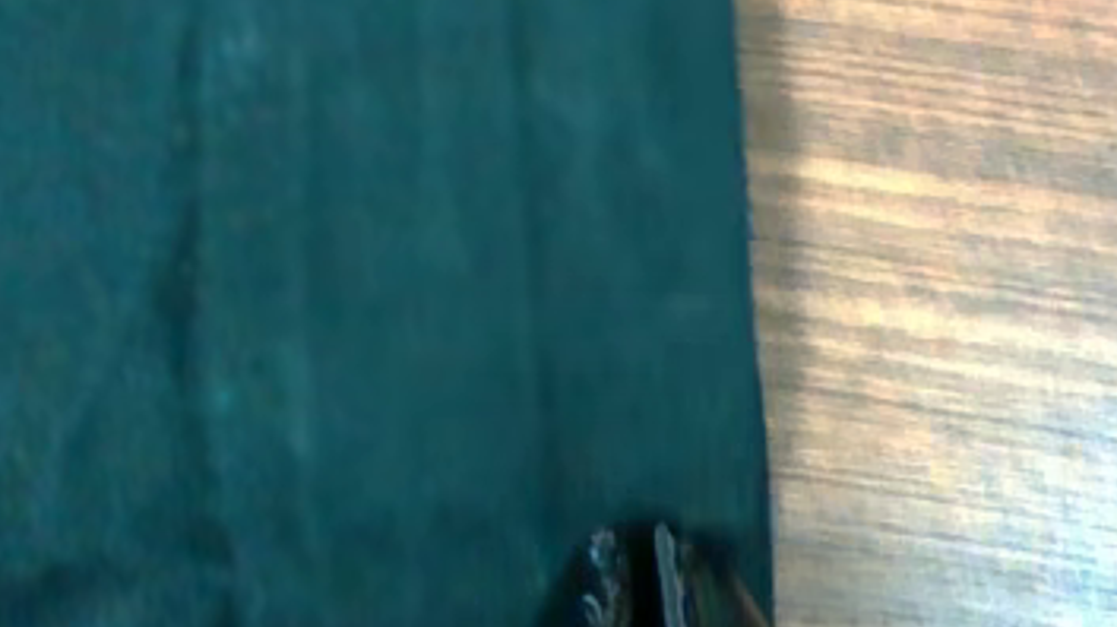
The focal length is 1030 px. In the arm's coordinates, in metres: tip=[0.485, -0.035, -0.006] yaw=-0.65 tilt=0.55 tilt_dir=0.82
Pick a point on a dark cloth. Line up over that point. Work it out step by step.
Dark cloth: pixel (210, 318)
Going straight down, the gripper lands at: (662, 560)
Offset right in the picture ≈ -0.046 m
Offset up in the picture ≈ 0.023 m
Picture right, in the arm's axes = (cos(yaw), sin(yaw)) = (cos(-0.65), sin(-0.65)) = (0.796, -0.605)
Picture up, in the arm's axes = (-sin(yaw), cos(yaw)) = (0.605, 0.796)
Move = offset right × picture right + offset up × picture up = -0.046 × (0.796, -0.605) + 0.023 × (0.605, 0.796) = (-0.023, 0.046) m
Target = tip + move = (0.485, -0.035) + (-0.023, 0.046) = (0.462, 0.011) m
Distance to move = √((-0.023)² + 0.046²) = 0.051 m
Lined up before the move (within 0.02 m)? 0.051 ≥ 0.02, so no
